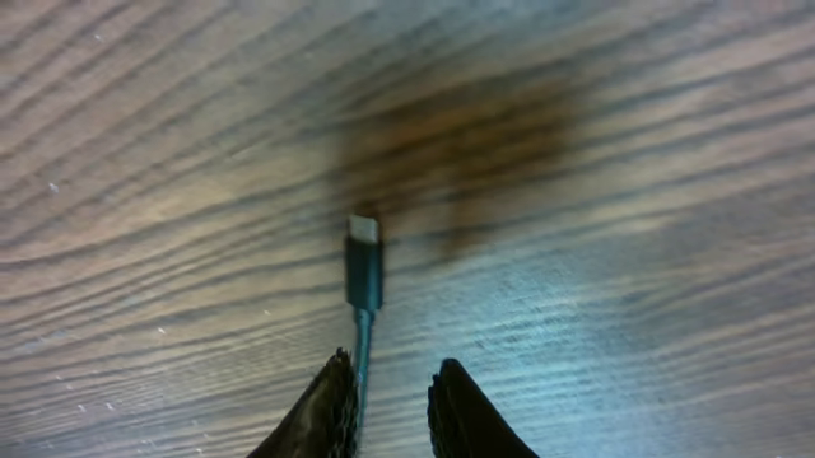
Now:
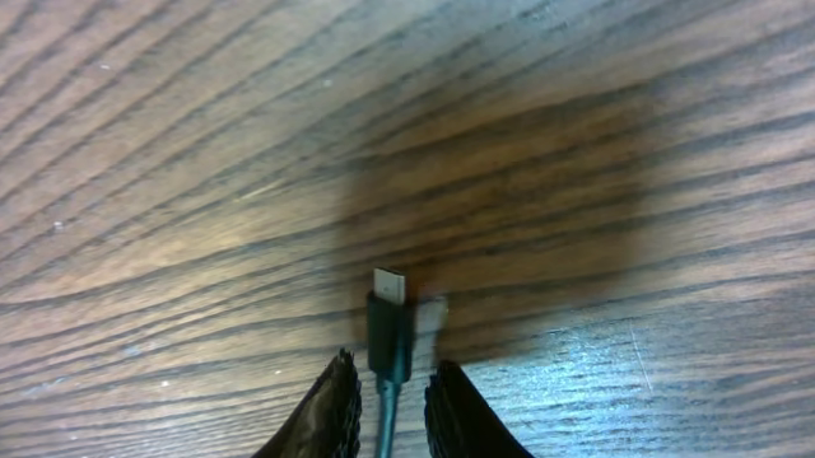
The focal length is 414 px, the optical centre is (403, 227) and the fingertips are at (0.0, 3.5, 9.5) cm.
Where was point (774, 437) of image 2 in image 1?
[664, 339]
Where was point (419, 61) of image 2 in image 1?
[387, 38]
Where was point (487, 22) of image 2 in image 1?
[442, 5]
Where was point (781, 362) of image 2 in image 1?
[668, 279]
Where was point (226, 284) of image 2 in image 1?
[218, 235]
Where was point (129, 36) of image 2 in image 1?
[122, 9]
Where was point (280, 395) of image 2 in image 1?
[269, 332]
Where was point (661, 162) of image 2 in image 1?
[577, 124]
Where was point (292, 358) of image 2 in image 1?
[279, 298]
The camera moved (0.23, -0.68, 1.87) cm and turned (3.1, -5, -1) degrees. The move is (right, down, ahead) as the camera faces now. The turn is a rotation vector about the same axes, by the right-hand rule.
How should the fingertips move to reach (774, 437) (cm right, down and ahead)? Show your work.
In image 1: (664, 339)
Lens distortion: small
Corrected for the turn = (664, 339) rotated by (-3.1, 5, 1) degrees = (720, 377)
Shift in y = 377 − 437 = -60 px
Pixels from centre = 377 − 227 = 150 px
Depth = (focal length × move down − pixels from centre × move ahead) ÷ shift = (414 × (-0.68) − 150 × 1.87) ÷ (-60) = (-281.52 − 280.5) ÷ (-60) = -562.02 ÷ (-60) = 9.4 cm
Right of the camera = (x − centre x) × depth ÷ focal length = (774 − 403) × 9.4 ÷ 414 = 8.4 cm
Down from the camera = (y − centre y) × depth ÷ focal length = (437 − 227) × 9.4 ÷ 414 = 4.8 cm
Offset = (right, down, depth) − fingertips = (8.4, 4.8, 9.4) − (0.0, 3.5, 9.5) = (8.4, 1.3, -0.1) cm
Between the fingers? no
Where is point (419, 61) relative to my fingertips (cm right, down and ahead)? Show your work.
In image 1: (387, 38)
Lens distortion: small
Corrected for the turn = (387, 38) rotated by (-3.1, 5, 1) degrees = (426, 64)
Shift in x = 426 − 419 = 7 px, too small to triangulate
Estimated depth ≈ 8.3 cm
Right of the camera = (x − centre x) × depth ÷ focal length = (419 − 403) × 8.3 ÷ 414 = 0.3 cm
Down from the camera = (y − centre y) × depth ÷ focal length = (61 − 227) × 8.3 ÷ 414 = -3.3 cm
Offset = (right, down, depth) − fingertips = (0.3, -3.3, 8.3) − (0.0, 3.5, 9.5) = (0.3, -6.8, -1.2) cm
Between the fingers? no
